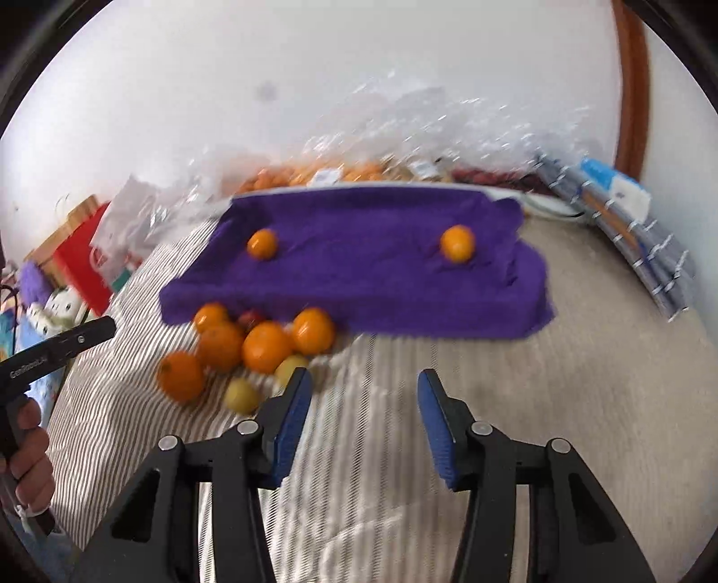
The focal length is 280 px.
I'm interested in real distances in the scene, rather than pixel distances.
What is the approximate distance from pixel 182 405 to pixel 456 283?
0.849 feet

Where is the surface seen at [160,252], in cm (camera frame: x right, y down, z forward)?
(-35.3, -9.1, 37.8)

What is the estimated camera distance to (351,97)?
0.39 m

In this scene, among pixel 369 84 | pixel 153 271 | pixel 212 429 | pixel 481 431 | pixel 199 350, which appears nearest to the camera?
pixel 481 431

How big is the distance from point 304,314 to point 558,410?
20.1 centimetres

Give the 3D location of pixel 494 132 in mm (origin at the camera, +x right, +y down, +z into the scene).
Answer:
(218, -290, 362)

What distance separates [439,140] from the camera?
38.6 cm

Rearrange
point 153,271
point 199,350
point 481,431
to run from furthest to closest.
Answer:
point 153,271 > point 199,350 > point 481,431

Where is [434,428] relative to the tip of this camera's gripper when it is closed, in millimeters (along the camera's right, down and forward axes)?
(23, 6, -43)

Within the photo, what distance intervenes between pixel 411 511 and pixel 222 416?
14.5 cm

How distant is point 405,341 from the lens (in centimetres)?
21.1

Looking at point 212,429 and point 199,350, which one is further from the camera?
point 199,350

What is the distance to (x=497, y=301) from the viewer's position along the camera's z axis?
18.1 cm

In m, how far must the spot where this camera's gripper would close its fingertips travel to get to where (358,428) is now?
0.06

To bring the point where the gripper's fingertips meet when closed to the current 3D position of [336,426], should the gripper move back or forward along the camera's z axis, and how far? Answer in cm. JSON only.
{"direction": "forward", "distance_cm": 3.7}

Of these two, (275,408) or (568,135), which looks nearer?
(275,408)

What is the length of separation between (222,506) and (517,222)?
1.213ft

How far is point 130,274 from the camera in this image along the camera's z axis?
58.3 cm

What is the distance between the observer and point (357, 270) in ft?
0.88

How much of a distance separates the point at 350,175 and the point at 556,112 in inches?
17.13

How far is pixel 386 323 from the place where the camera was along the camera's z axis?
0.21 m

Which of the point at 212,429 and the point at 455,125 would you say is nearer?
the point at 212,429

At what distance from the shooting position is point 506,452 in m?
0.06

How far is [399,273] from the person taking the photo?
10.21 inches

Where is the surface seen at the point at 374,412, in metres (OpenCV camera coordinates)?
(0.006, 0.071, 0.171)

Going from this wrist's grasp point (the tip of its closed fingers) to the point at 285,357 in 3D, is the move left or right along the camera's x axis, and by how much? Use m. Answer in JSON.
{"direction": "left", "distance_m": 0.058}

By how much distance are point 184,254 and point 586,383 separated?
1.679 feet
